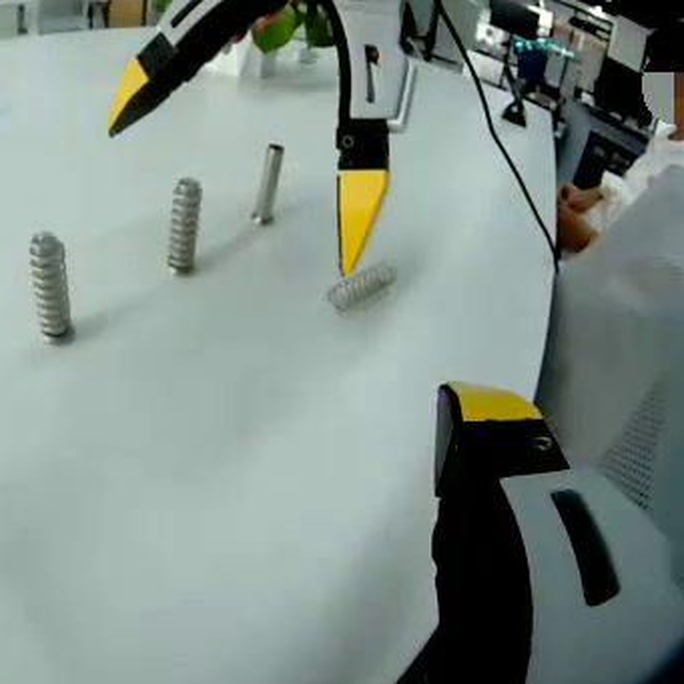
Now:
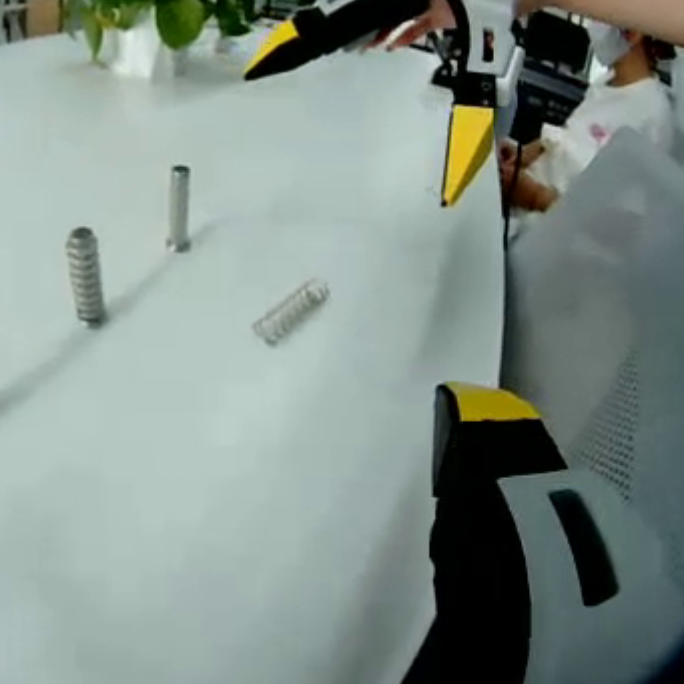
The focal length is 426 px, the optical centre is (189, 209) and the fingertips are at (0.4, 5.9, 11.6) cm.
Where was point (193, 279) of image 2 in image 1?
[274, 250]
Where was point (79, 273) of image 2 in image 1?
[180, 220]
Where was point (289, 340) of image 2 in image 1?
[357, 311]
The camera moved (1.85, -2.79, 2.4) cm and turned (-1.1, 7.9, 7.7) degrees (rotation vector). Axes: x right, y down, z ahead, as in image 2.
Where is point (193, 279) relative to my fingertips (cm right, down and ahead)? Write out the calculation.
Same point in image 1: (274, 250)
Lens distortion: small
With the camera's turn undone = (274, 250) rotated by (1.1, -7.9, -7.7) degrees = (218, 233)
Shift in y = 233 - 279 = -46 px
Pixels from centre = 233 - 209 = 24 px
Depth = (focal length * move down - pixels from centre * move ahead) / shift = (426 * (-2.79) - 24 * 2.4) / (-46) = (-1188.54 - 57.6) / (-46) = -1246.14 / (-46) = 27.1 cm
Right of the camera = (x - centre x) * depth / focal length = (193 - 189) * 27.1 / 426 = 0.3 cm
Down from the camera = (y - centre y) * depth / focal length = (279 - 209) * 27.1 / 426 = 4.5 cm
From the fingertips = (right, down, depth) - fingertips = (0.3, 4.5, 27.1) - (0.4, 5.9, 11.6) = (-0.1, -1.4, 15.5) cm
If I closed now, would that point be between the fingertips? no
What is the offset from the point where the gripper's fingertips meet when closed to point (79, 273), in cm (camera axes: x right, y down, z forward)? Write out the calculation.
Same point in image 1: (180, 220)
Lens distortion: small
With the camera's turn undone = (180, 220) rotated by (1.1, -7.9, -7.7) degrees = (122, 217)
Shift in y = 217 - 273 = -56 px
Pixels from centre = 217 - 209 = 8 px
Depth = (focal length * move down - pixels from centre * move ahead) / shift = (426 * (-2.79) - 8 * 2.4) / (-56) = (-1188.54 - 19.2) / (-56) = -1207.74 / (-56) = 21.6 cm
Right of the camera ≈ -5.8 cm
Down from the camera ≈ 3.4 cm
From the fingertips = (right, down, depth) - fingertips = (-5.8, 3.4, 21.6) - (0.4, 5.9, 11.6) = (-6.2, -2.5, 10.0) cm
If I closed now, would that point be between the fingertips? no
